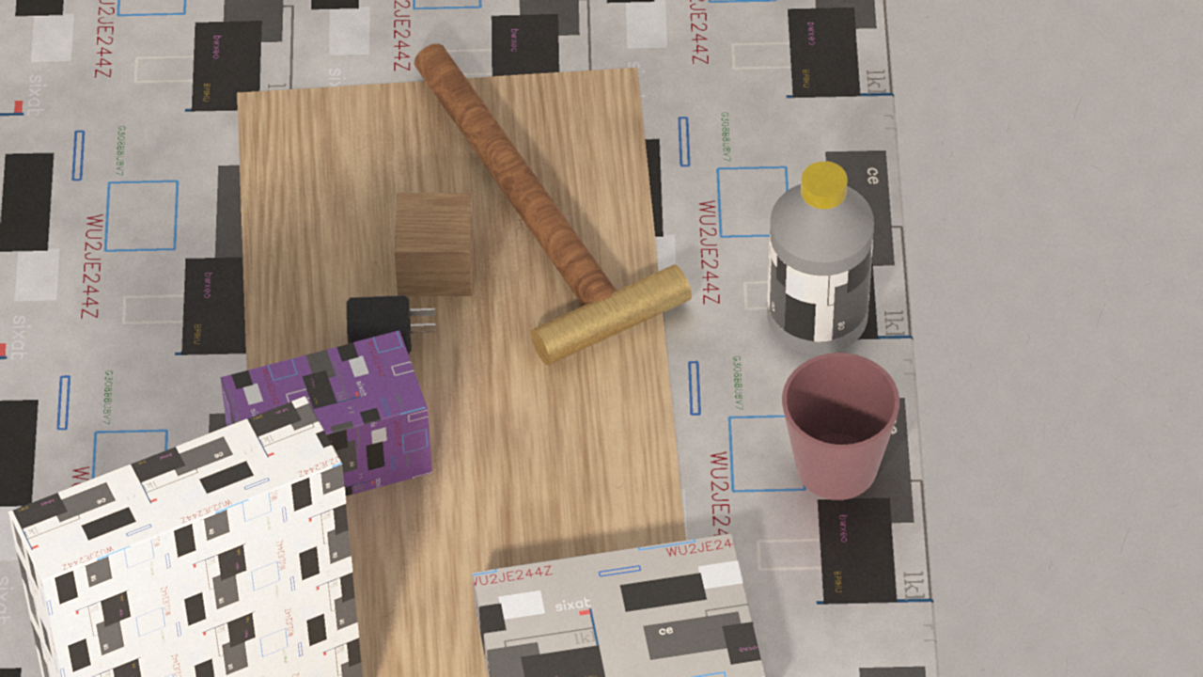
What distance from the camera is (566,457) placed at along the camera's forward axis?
9.816 feet

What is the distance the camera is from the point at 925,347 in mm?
4171

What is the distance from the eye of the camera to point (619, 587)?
2.885 meters

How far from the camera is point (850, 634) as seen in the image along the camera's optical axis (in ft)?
9.547

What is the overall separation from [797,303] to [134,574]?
0.567 meters

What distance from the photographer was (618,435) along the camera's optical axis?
118.18 inches

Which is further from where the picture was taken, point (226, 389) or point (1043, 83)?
point (1043, 83)

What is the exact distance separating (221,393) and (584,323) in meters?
0.248

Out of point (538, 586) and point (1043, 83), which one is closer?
point (538, 586)

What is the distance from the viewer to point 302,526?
8.787 feet

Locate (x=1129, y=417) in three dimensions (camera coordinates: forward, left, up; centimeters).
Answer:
(412.2, -48.3, -7.3)

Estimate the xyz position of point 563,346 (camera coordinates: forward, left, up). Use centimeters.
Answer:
(302.1, 2.6, -0.5)

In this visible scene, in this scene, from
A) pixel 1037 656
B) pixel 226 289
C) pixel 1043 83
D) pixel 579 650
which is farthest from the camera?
pixel 1043 83

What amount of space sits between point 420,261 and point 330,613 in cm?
35.5

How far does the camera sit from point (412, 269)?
3047 mm

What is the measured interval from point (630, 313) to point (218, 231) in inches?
11.73

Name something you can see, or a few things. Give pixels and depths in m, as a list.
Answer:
- box (349, 406): 2.924 m
- bottle (820, 262): 2.959 m

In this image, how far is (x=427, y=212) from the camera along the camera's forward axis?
3.050 metres
